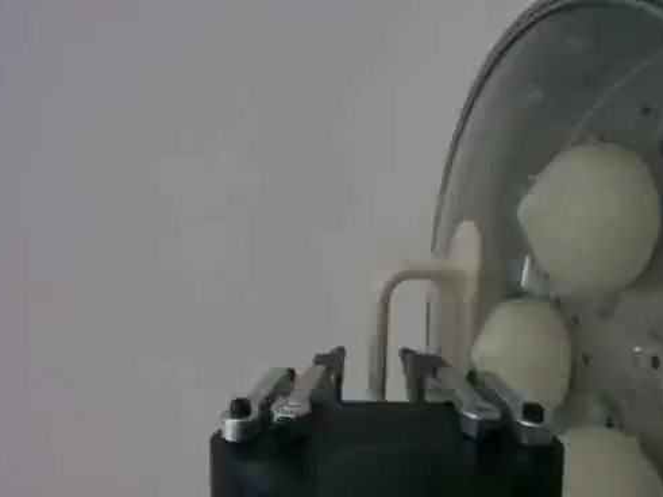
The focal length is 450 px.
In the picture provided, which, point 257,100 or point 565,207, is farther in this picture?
point 257,100

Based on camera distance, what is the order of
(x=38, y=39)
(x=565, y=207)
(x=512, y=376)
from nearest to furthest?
(x=565, y=207)
(x=512, y=376)
(x=38, y=39)

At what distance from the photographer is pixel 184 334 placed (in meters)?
0.53

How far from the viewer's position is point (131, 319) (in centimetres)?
52.4

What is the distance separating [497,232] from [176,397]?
1.395 ft

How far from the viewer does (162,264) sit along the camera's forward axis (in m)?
0.52

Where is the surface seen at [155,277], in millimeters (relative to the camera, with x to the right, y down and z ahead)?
(-200, 33, 518)

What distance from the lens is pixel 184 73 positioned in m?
0.49

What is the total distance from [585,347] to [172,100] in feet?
1.50

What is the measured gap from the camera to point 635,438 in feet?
0.69

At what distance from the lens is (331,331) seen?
53.7 cm

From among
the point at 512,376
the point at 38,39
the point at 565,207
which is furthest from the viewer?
the point at 38,39

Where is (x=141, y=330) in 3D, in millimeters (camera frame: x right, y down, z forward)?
(-220, 95, 526)

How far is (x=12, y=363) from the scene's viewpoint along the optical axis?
1.741 feet

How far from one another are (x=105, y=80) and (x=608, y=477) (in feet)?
1.80

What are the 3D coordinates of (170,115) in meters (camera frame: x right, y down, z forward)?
(-0.175, -0.145, 0.494)

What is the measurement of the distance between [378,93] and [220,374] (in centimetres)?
37.7

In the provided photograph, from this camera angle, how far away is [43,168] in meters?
0.50

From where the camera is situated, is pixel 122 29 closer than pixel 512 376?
No

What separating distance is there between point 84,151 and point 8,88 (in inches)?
3.80

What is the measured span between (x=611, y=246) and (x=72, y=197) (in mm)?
517

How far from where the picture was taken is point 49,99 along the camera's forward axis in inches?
19.18

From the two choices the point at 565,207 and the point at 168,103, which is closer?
the point at 565,207
